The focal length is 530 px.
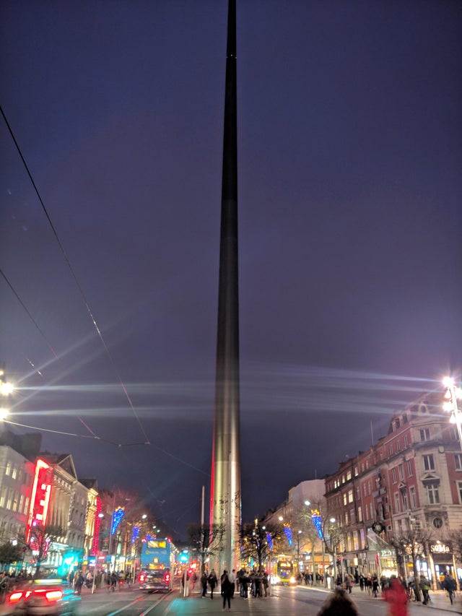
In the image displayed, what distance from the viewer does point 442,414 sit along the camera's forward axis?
64.7 metres

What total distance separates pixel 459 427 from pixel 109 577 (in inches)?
1886

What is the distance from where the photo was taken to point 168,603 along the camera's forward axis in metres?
33.8

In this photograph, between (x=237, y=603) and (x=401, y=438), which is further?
(x=401, y=438)

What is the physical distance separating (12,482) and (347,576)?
37.7 metres

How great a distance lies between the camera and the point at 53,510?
77.9 meters

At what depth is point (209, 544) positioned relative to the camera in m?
52.0

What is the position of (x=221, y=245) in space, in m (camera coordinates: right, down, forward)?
(-1.23, -7.96, 67.62)

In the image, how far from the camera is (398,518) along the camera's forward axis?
230 ft

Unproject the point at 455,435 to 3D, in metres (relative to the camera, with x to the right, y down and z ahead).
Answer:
(26.68, 15.07, 63.31)

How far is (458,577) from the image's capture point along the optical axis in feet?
175

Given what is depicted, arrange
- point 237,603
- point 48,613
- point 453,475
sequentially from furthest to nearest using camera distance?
point 453,475
point 237,603
point 48,613

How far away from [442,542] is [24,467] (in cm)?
4942

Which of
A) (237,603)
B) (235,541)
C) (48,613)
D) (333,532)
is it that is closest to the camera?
(48,613)

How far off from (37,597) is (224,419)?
4074 centimetres

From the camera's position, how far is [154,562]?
168ft

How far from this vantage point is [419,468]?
6475 centimetres

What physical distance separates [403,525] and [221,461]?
91.5 feet

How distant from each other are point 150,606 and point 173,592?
2327 centimetres

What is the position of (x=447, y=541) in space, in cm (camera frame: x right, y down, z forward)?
(2353, 2538, 5809)

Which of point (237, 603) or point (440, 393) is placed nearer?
point (237, 603)

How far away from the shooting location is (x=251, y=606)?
30172 mm
